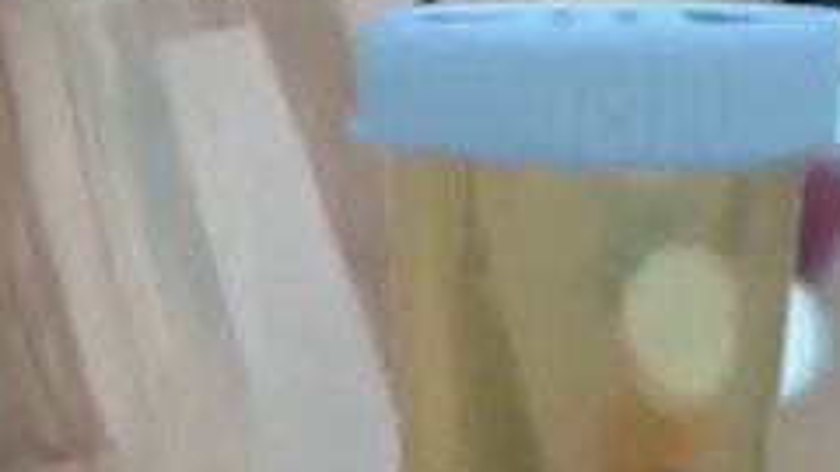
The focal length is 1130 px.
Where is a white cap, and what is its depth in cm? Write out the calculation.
Position in the image: (519, 82)
Opposite edges: (358, 85), (838, 85)
Apparent span = 838 - 358 = 480 px
Physical span ≈ 2.8 cm
Distance = focal length · physical span / apparent span = 1130 · 2.8 / 480 = 6.6 cm
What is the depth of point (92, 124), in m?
0.446
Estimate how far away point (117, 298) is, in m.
0.399
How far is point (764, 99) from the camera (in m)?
0.064
